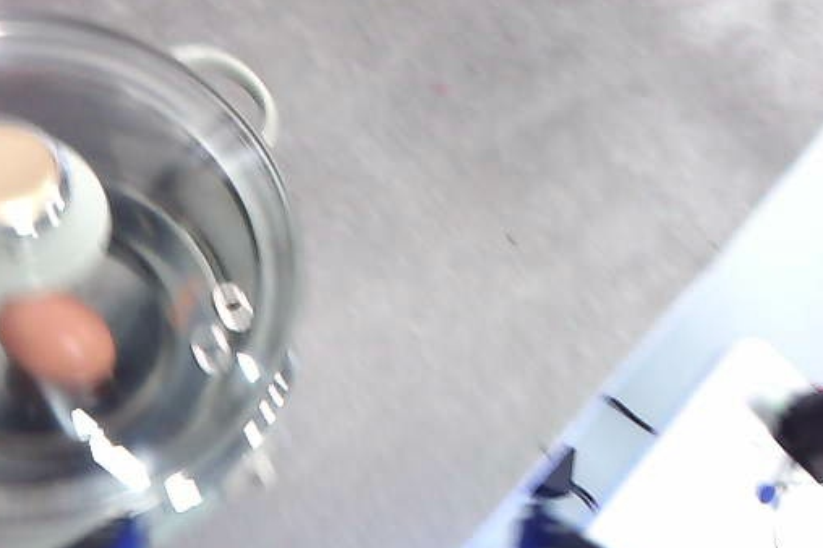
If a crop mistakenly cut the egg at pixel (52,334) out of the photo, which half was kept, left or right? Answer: Right.
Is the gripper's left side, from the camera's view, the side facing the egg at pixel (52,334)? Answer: Yes.
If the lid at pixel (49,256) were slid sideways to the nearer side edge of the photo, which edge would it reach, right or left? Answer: Left.
